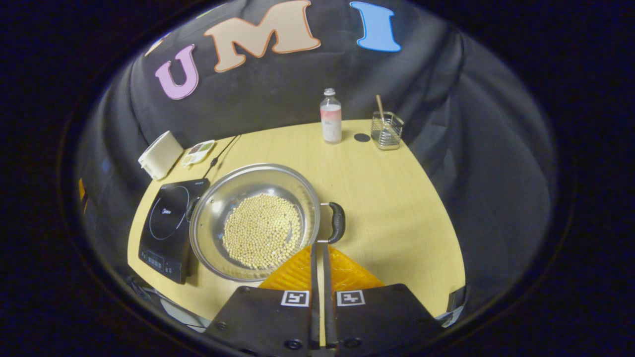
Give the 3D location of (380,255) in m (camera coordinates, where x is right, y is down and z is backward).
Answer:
(0.125, 0.165, -0.271)

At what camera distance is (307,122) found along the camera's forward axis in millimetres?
662

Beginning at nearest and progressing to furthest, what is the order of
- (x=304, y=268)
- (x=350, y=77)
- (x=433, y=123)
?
(x=304, y=268), (x=350, y=77), (x=433, y=123)

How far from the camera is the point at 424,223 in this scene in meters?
0.305

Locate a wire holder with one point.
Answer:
(387, 130)

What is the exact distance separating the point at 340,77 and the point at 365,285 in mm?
650

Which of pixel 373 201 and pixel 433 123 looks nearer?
pixel 373 201

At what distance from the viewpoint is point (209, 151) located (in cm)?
59.6

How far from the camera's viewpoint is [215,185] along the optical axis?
334mm

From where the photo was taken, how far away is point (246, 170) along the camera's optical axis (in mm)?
363

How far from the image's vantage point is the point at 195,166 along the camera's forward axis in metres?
0.532

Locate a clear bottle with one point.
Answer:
(331, 116)

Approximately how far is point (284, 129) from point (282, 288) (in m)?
0.685

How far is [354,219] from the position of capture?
0.338 meters

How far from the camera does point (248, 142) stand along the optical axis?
610 mm

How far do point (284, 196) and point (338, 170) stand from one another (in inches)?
6.84

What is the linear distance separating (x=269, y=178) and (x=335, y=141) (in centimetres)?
28.4

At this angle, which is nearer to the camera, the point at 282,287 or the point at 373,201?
the point at 282,287

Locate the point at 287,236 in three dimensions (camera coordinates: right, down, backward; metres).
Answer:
(-0.065, 0.133, -0.321)
